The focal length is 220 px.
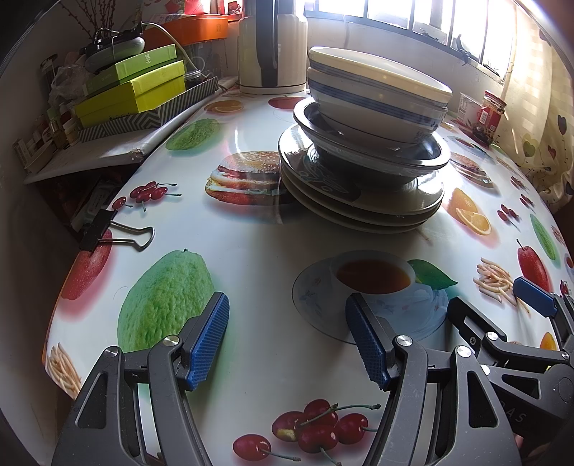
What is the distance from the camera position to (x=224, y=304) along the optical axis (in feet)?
0.367

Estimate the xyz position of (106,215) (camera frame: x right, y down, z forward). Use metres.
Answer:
(-0.182, -0.025, 0.169)

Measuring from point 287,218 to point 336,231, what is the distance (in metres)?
0.038

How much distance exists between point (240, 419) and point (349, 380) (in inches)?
2.41

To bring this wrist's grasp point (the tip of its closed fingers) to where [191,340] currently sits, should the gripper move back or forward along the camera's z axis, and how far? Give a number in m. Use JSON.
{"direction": "back", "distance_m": 0.055}

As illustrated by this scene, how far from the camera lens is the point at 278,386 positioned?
9.6 centimetres

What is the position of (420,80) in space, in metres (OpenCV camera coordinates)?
(0.119, -0.140, 0.127)

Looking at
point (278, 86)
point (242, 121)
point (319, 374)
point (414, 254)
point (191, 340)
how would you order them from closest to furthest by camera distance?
point (191, 340)
point (319, 374)
point (414, 254)
point (242, 121)
point (278, 86)

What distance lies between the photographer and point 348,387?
0.310 feet

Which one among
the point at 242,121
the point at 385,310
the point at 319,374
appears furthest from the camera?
the point at 242,121

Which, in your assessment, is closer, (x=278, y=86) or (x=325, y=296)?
(x=325, y=296)

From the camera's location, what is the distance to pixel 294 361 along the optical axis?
10.5cm

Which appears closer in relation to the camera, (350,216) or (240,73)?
(350,216)

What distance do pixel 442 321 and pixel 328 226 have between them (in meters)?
0.109

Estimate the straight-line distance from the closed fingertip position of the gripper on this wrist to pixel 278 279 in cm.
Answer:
1.2

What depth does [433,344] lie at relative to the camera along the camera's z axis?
0.341 feet

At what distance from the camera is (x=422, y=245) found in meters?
0.150

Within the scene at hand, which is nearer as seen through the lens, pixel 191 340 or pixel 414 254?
pixel 191 340

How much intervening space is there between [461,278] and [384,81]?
0.150 metres

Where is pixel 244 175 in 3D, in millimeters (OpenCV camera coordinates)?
(-38, -60, 197)

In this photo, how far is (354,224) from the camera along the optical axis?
14.3 centimetres

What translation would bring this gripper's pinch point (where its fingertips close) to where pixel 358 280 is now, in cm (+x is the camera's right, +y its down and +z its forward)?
(4.7, -0.9, 0.4)

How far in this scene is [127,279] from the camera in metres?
0.132

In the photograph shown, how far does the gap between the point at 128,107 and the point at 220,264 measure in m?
0.372

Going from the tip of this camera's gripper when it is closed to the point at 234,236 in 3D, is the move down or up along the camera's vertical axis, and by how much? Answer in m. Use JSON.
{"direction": "up", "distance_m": 0.038}

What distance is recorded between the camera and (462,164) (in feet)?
0.781

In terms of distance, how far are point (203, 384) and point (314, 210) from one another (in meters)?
0.130
